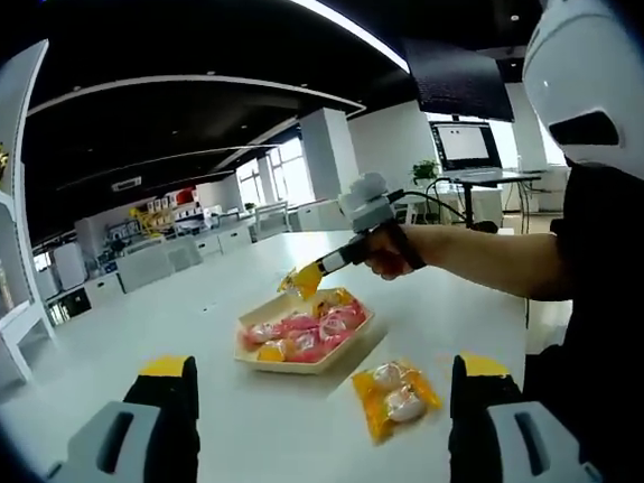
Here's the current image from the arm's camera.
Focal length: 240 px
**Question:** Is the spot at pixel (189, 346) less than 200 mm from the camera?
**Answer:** no

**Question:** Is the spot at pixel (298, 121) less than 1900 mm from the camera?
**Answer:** no

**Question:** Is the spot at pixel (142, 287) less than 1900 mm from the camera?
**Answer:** yes

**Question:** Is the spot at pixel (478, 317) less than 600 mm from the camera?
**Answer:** yes

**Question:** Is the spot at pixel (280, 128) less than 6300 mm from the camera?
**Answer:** yes

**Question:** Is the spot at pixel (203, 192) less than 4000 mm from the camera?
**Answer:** no

